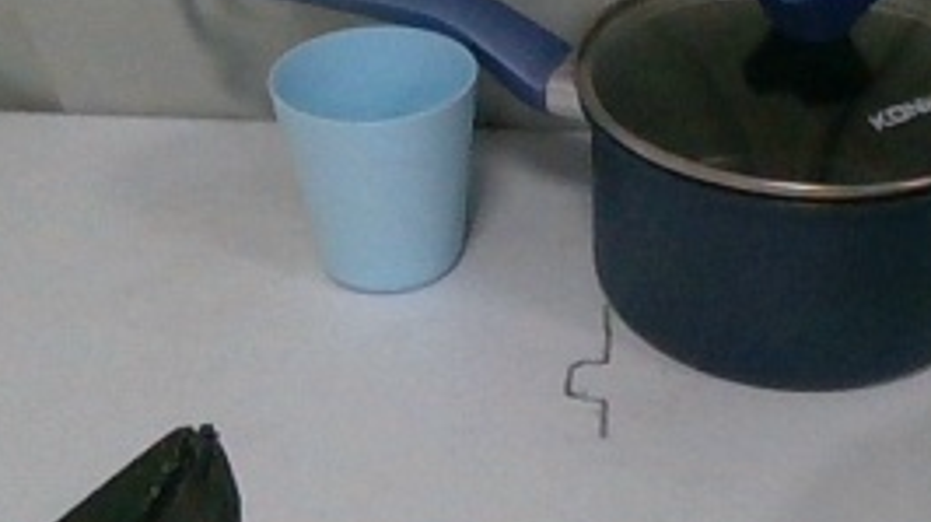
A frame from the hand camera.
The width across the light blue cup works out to 65 mm.
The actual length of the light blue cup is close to 101 mm.
